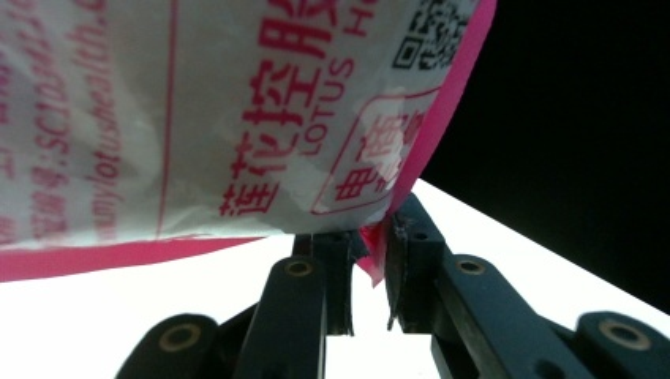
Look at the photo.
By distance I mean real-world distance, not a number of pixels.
Going straight from the point at (421,327) to the point at (429,278) covers 14 mm.
Going straight from the point at (346,177) to the point at (417,243) covers 21 mm.
Going straight from the point at (364,155) to the point at (340,285) covers 30 mm.
The camera depth at the point at (340,285) is 78 mm.
The point at (364,155) lies at roughly 67 mm from the camera.
Judging by eye, the point at (421,327) is 82 mm from the camera.
